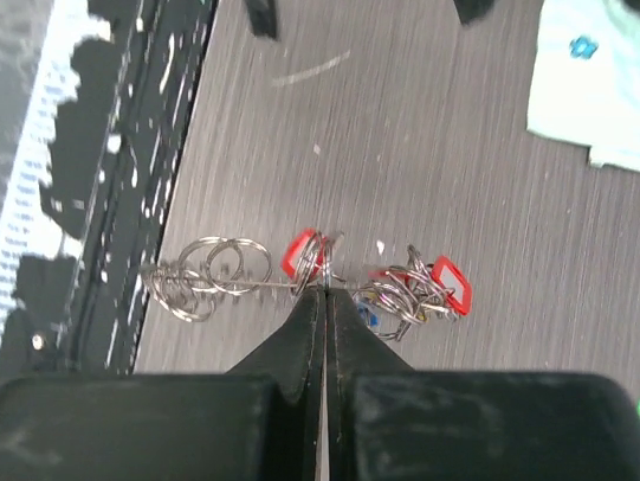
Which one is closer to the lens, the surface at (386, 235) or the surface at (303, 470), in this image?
The surface at (303, 470)
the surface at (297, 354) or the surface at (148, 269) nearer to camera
The surface at (297, 354)
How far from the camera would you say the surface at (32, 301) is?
39.0 centimetres
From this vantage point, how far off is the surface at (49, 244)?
39.4 centimetres
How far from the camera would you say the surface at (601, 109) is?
45.6 centimetres
